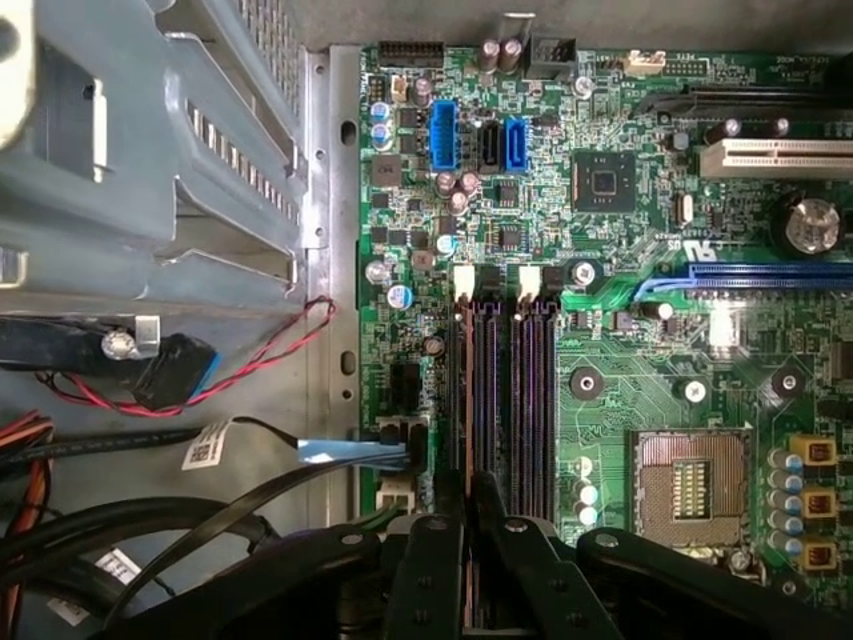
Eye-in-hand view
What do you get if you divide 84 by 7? 84 divided by 7 is 12.
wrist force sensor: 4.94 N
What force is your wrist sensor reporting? My wrist force sensor reads 4.94 N.
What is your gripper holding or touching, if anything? A thin, brownish board seen edge-on is between the black jaws, by the long upright slots.
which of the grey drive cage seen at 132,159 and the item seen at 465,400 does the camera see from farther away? The item seen at 465,400.
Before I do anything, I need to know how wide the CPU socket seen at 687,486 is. About 1.6 inches.
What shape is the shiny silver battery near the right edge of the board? It is round, like a coin.
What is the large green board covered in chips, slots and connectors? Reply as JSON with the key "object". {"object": "motherboard"}
